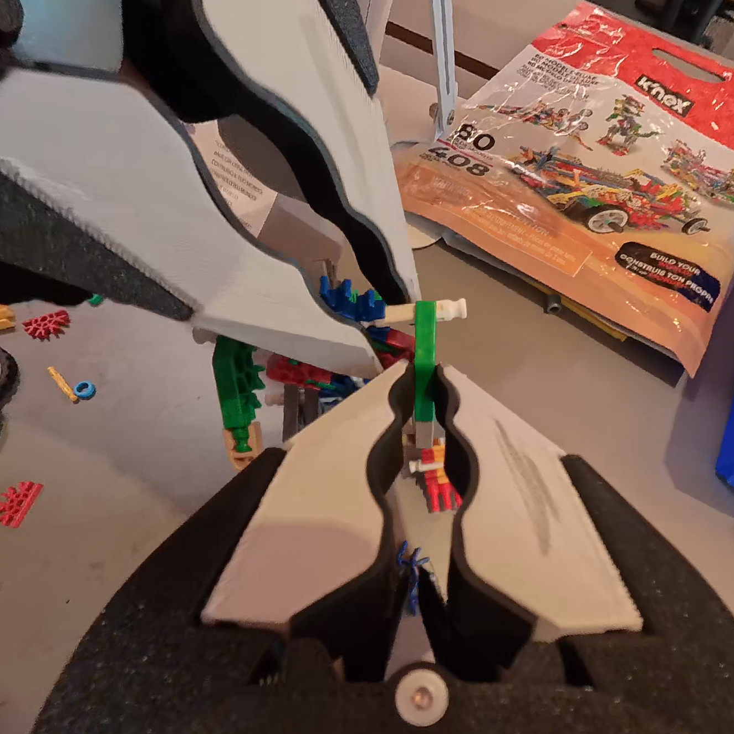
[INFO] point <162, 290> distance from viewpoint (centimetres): 9.6
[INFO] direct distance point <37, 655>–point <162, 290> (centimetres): 21.1
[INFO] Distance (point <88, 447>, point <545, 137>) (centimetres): 38.4
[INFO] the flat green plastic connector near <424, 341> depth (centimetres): 13.5
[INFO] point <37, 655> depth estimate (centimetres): 20.8
